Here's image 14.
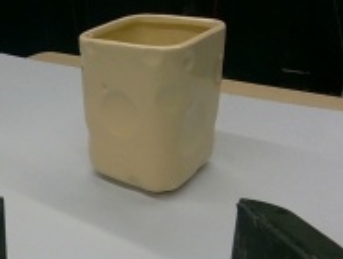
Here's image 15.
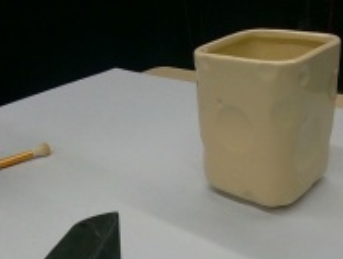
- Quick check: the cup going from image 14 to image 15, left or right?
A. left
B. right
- B
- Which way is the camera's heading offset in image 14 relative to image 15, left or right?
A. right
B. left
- A
